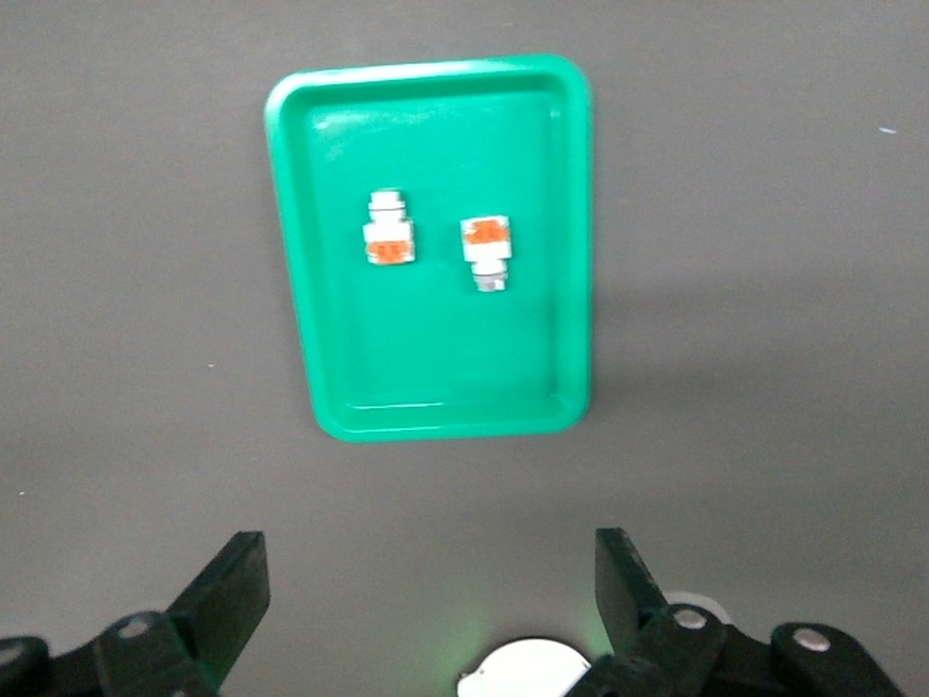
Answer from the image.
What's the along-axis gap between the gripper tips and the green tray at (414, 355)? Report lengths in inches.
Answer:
Still 15.5 inches.
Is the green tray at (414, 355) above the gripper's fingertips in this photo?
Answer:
Yes.
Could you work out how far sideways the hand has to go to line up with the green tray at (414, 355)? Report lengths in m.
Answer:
0.044 metres to the left to line up with the green tray at (414, 355).
